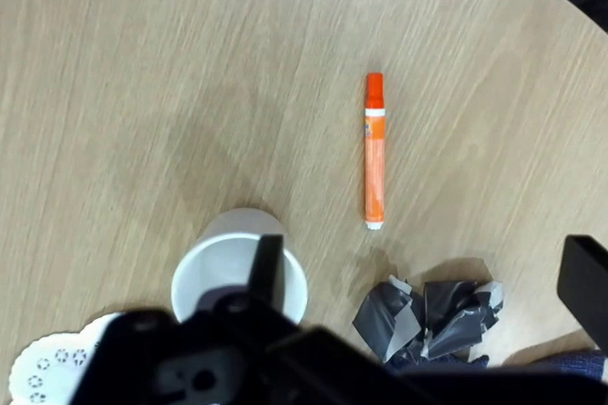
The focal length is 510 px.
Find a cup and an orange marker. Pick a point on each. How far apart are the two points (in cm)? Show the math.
Cup: pixel (216, 262), depth: about 41.1 cm
Orange marker: pixel (374, 114), depth: about 41.1 cm
Offset across the image: about 17.4 cm
Depth offset = 41.1 - 41.1 = 0.0 cm
Total distance = sqrt(offset across the image^2 + depth offset^2) = sqrt(17.4^2 + 0.0^2) = 17.4 cm
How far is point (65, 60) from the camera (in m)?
0.383
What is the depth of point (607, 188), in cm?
47.6
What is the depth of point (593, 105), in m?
0.450
